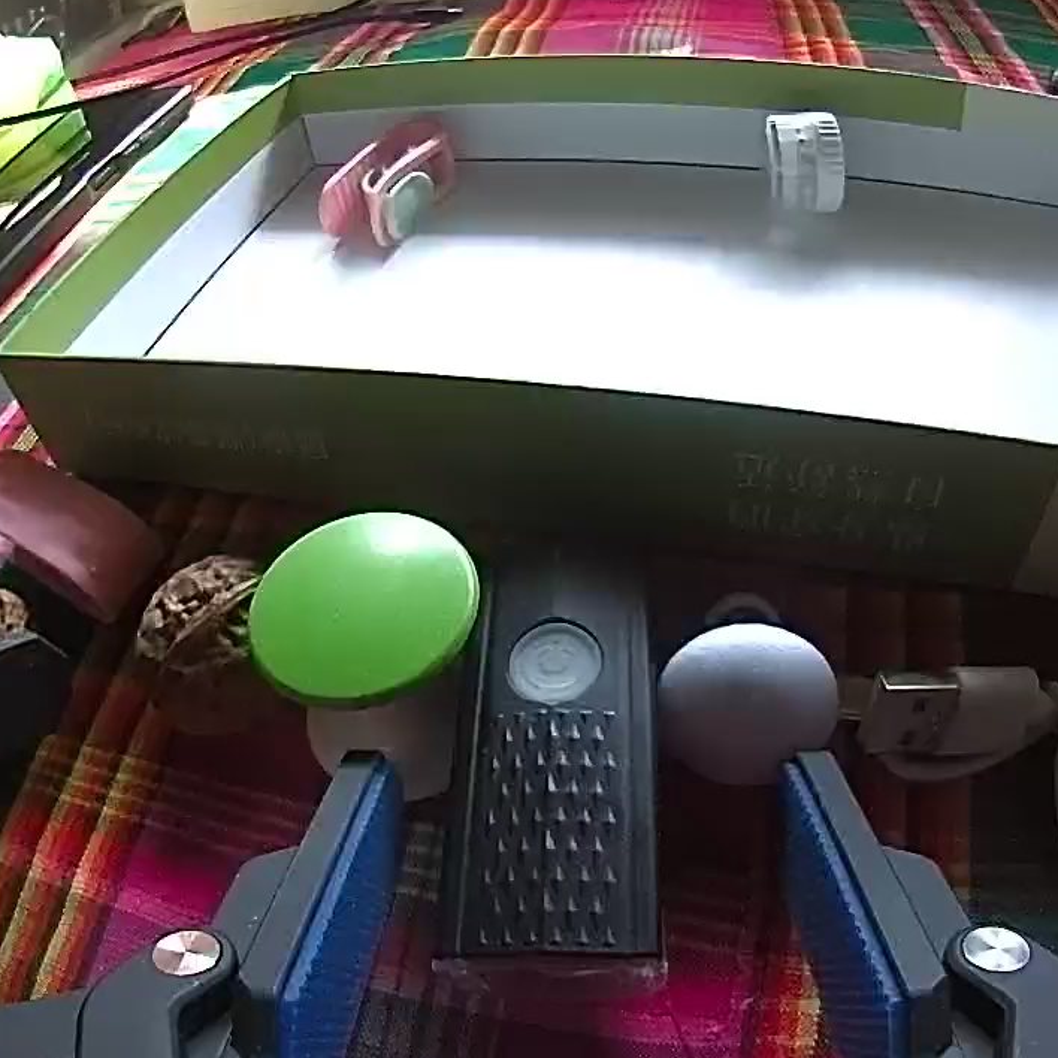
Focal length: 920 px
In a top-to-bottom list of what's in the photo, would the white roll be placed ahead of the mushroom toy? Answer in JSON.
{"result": "yes"}
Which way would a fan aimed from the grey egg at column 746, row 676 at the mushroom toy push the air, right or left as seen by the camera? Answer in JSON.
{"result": "left"}
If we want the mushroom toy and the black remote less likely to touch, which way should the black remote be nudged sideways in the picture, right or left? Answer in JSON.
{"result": "right"}
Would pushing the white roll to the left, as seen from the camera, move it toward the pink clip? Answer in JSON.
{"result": "yes"}
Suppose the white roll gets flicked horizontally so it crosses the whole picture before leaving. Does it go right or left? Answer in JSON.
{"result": "left"}
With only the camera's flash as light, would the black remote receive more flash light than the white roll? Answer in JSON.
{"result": "yes"}
